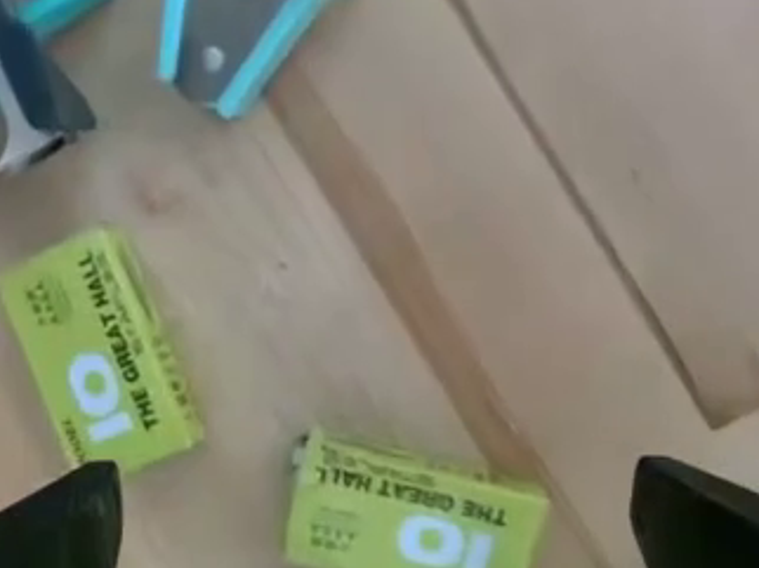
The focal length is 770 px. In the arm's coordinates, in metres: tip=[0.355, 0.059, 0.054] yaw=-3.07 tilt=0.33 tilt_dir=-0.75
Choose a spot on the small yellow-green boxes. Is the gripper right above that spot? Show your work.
Small yellow-green boxes: at (420, 524)
Spot straight below the gripper: (439, 422)
Offset right in the image ≈ -0.002 m
Offset up in the image ≈ -0.019 m
Image right, in the arm's axes = (cos(yaw), sin(yaw)) = (cos(-3.07), sin(-3.07)) = (-0.997, -0.072)
Image up, in the arm's axes = (-sin(yaw), cos(yaw)) = (0.072, -0.997)
Move = offset right × image right + offset up × image up = -0.002 × (-0.997, -0.072) + (-0.019) × (0.072, -0.997) = (0.001, 0.019) m
Goal = tip + move = (0.355, 0.059) + (0.001, 0.019) = (0.356, 0.078) m
Length of the move = √(0.001² + 0.019²) = 0.019 m
Lined up (within 0.02 m)? 0.019 < 0.02, so yes
